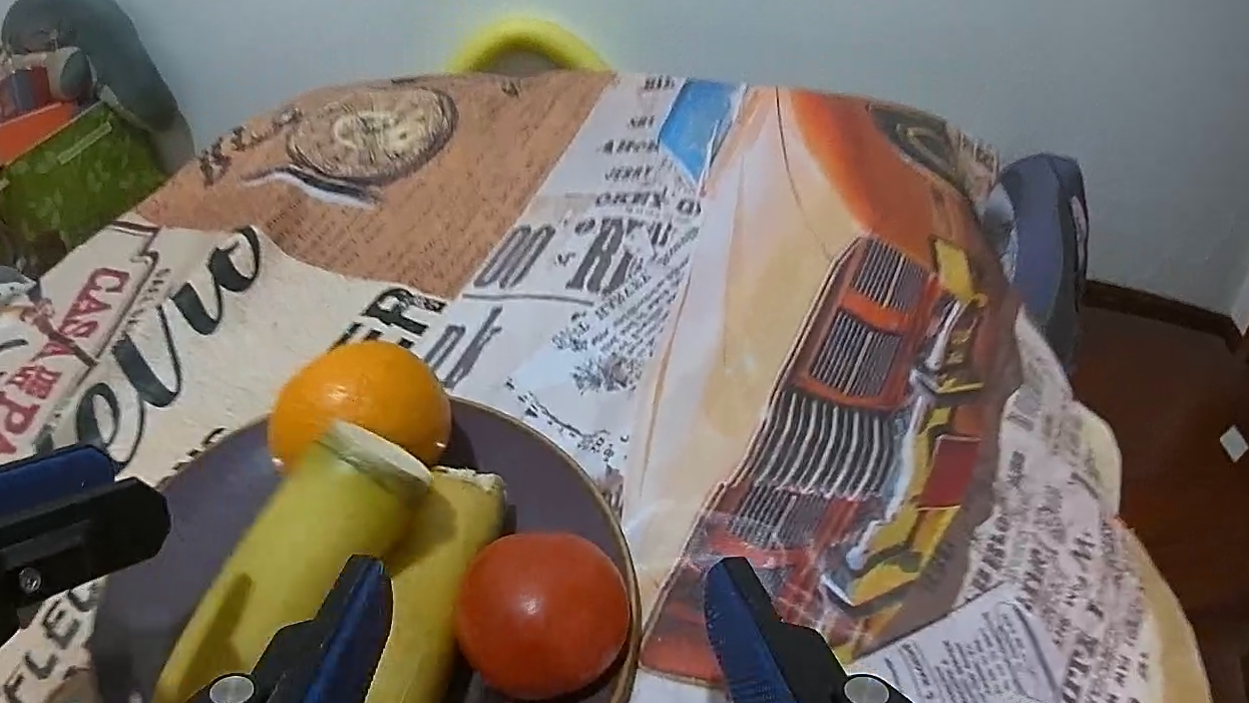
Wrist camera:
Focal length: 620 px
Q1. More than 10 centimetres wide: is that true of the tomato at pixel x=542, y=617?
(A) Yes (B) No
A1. (B) No

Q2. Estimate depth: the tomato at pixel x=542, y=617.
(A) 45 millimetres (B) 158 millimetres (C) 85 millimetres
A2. (B) 158 millimetres

